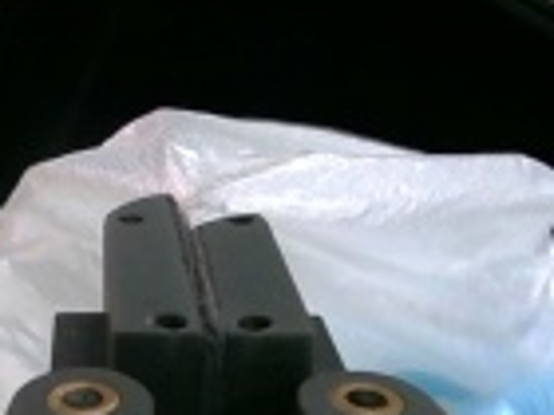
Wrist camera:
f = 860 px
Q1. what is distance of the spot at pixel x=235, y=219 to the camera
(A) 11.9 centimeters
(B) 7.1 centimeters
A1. (A) 11.9 centimeters

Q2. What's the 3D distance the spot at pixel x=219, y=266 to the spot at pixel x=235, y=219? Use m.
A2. 0.018 meters.

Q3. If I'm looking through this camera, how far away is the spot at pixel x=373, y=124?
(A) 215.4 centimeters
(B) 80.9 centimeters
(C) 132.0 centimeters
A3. (C) 132.0 centimeters

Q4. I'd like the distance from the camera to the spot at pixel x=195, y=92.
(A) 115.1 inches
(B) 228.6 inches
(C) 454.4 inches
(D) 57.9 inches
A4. (D) 57.9 inches

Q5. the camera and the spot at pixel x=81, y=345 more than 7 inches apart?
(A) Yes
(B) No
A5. (B) No

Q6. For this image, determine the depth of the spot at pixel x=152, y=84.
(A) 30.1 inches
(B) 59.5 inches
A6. (B) 59.5 inches

